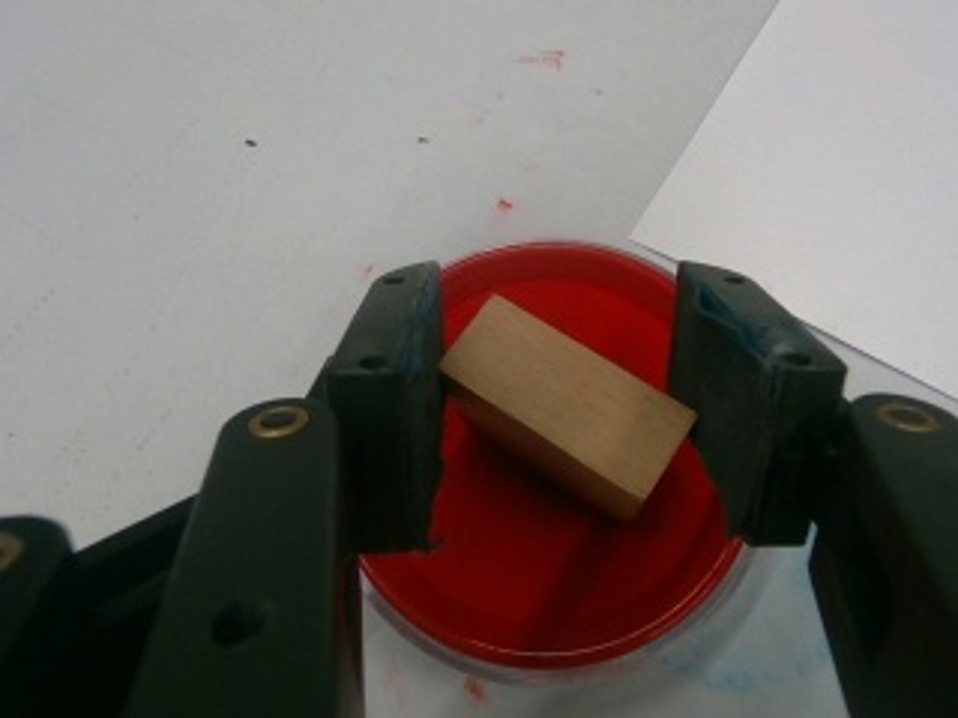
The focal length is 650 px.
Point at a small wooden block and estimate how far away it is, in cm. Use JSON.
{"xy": [582, 420], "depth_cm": 8.8}
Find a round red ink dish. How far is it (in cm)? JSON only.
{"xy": [549, 590], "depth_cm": 10.5}
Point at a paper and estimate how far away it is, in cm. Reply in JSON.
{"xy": [914, 175], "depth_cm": 14.1}
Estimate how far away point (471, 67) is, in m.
0.162
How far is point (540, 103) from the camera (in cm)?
15.6
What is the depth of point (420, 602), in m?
0.105
